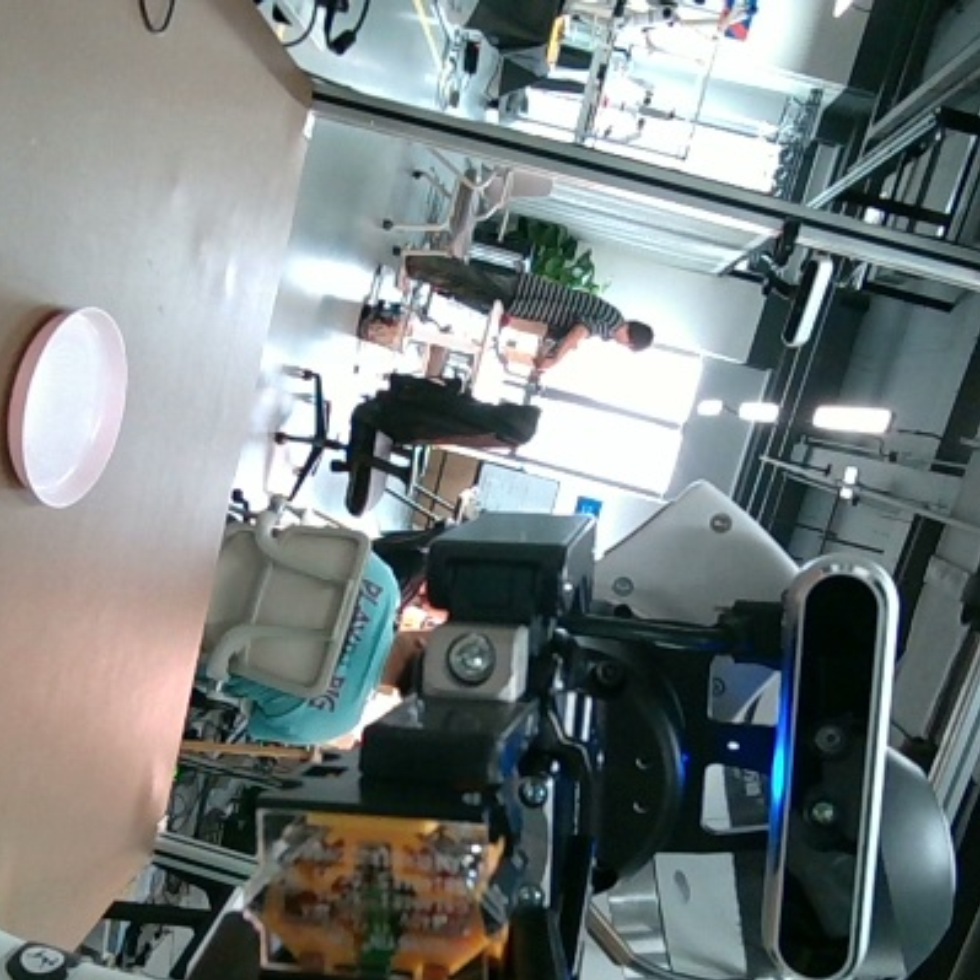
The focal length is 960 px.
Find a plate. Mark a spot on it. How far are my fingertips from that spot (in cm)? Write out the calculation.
Where the fingertips would meet: at (387, 960), depth ~ 16.4 cm
Plate: at (72, 381), depth ~ 85.3 cm
Ahead = object depth - fingertip depth = 85.3 - 16.4 = 68.9 cm
Right of the fingertips ~ -32.7 cm
Down from the fingertips ~ -25.9 cm
Total distance = sqrt(ahead**2 + right**2 + down**2) = sqrt(68.9**2 + (-32.7)**2 + (-25.9)**2) = 80.5 cm
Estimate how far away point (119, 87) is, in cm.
81.0
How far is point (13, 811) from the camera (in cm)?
99.5
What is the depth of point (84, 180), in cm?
79.7
